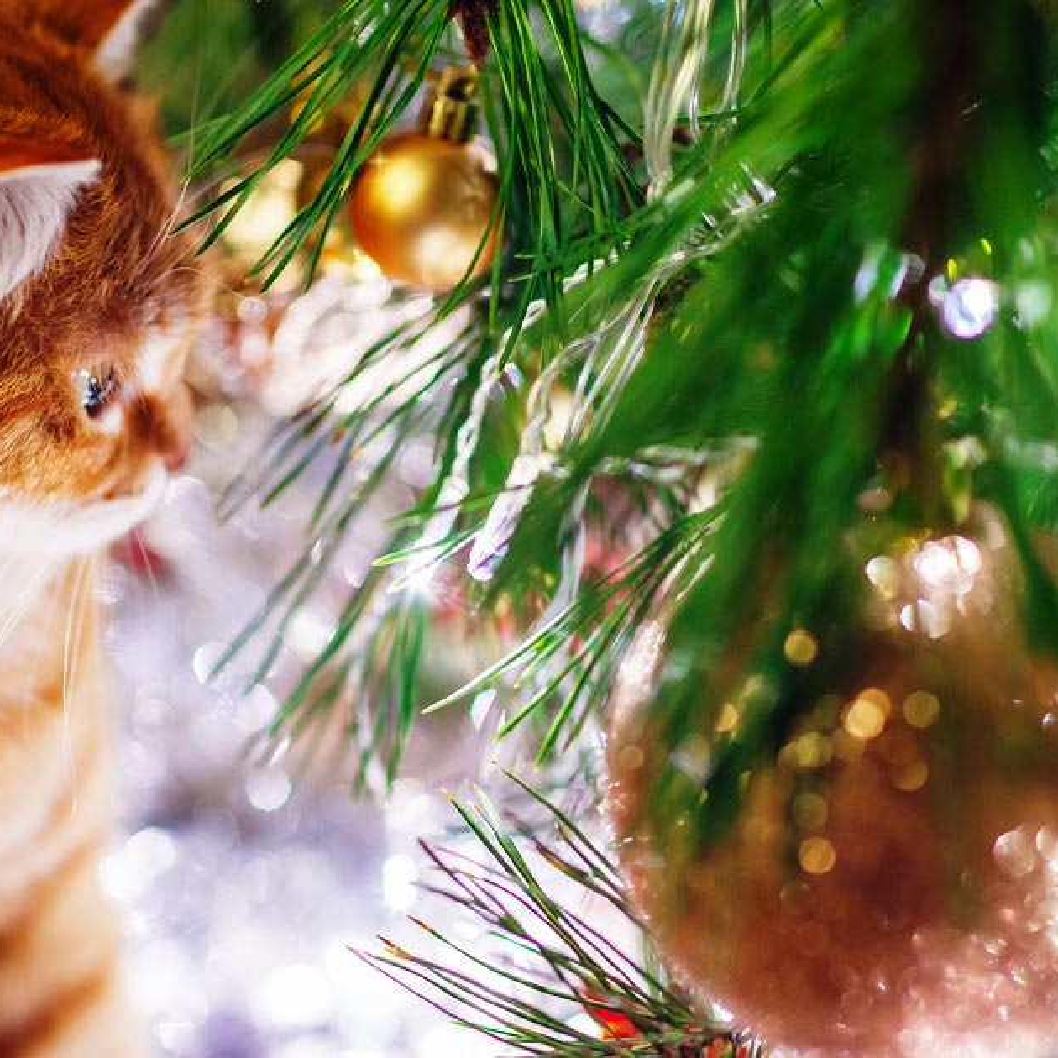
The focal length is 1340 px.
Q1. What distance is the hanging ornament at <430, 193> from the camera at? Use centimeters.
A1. about 29.5cm

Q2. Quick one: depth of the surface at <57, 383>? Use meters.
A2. about 0.296m

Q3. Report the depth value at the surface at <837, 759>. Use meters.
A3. about 0.175m

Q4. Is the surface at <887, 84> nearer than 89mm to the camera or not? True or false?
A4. false

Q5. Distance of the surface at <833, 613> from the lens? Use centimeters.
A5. about 17.7cm

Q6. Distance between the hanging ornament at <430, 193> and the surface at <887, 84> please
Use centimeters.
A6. about 13.3cm

